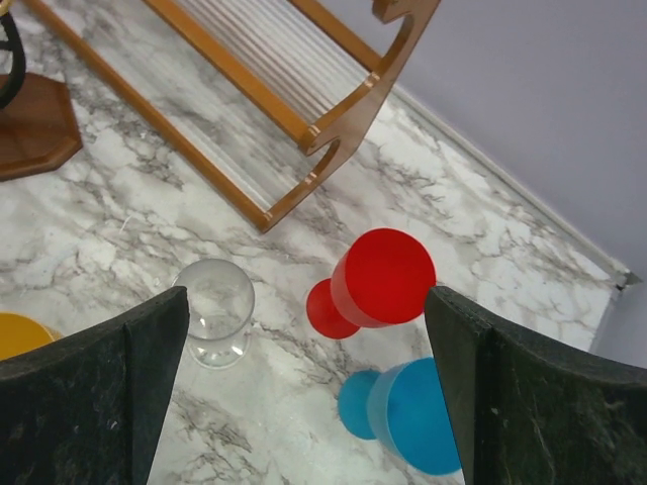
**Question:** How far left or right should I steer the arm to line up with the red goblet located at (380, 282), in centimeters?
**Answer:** 5.4 centimeters right to line up with the red goblet located at (380, 282).

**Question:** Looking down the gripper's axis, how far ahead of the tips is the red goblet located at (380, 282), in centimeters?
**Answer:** About 10.5 centimeters.

